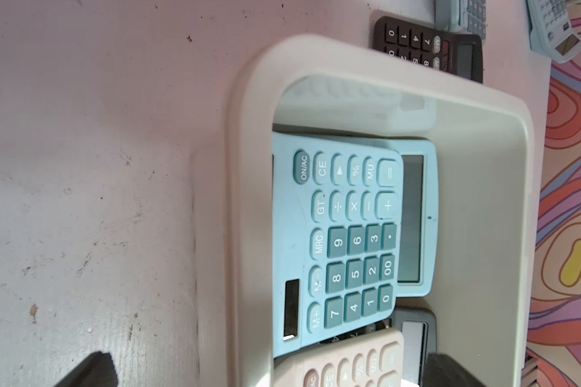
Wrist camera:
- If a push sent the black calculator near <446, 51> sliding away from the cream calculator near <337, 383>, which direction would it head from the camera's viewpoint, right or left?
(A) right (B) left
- (A)
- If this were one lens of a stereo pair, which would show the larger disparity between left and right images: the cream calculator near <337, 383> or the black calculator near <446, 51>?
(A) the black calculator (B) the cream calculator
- (B)
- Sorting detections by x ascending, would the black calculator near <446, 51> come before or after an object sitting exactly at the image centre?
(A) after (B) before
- (A)
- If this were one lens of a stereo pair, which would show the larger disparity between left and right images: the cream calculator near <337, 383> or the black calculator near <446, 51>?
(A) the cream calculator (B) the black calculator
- (A)
